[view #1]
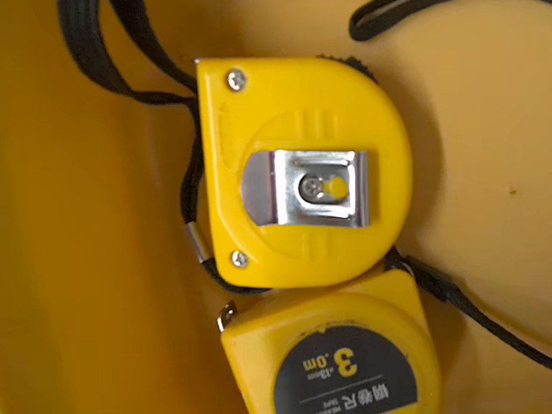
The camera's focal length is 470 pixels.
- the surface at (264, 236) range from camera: 13cm
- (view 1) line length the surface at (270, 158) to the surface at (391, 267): 4cm
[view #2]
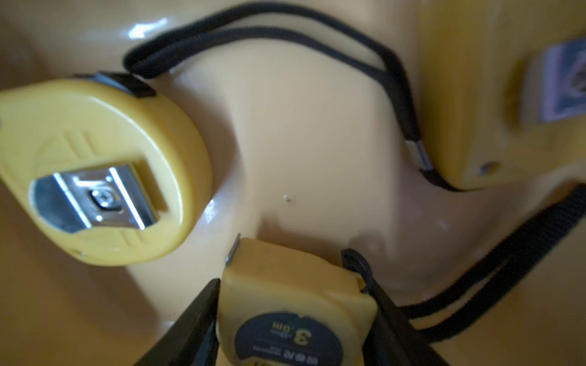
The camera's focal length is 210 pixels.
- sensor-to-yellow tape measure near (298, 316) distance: 7cm
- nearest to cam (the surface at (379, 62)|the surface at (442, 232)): the surface at (379, 62)
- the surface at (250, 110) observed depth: 7cm
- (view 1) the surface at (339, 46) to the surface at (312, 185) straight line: 4cm
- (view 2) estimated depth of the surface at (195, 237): 9cm
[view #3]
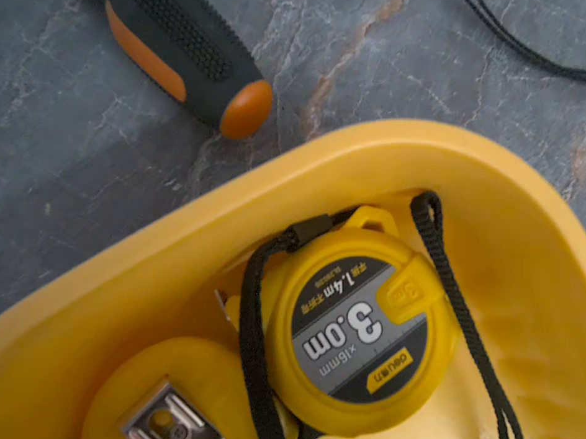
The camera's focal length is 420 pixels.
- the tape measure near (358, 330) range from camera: 12cm
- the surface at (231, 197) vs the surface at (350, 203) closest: the surface at (231, 197)
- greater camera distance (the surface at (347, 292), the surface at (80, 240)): the surface at (80, 240)
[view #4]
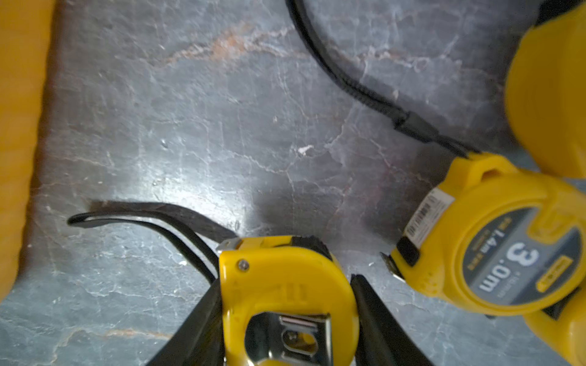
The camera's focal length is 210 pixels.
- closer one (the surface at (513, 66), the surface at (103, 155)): the surface at (513, 66)
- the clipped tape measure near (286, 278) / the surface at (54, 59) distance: 14cm
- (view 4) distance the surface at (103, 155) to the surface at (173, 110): 4cm
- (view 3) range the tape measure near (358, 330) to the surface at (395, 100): 9cm
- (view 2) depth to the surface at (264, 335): 7cm
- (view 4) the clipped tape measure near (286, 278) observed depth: 7cm
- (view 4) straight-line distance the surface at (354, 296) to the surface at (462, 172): 6cm
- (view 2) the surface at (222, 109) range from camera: 7cm
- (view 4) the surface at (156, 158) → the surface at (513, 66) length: 16cm
